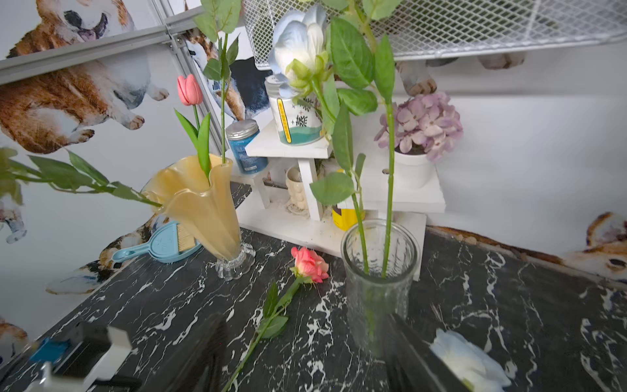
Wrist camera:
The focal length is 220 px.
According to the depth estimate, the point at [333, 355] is 13 inches from the camera.
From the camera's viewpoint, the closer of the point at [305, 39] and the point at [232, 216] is the point at [305, 39].
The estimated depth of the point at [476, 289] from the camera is 14 inches.
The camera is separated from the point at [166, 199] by 13 inches.
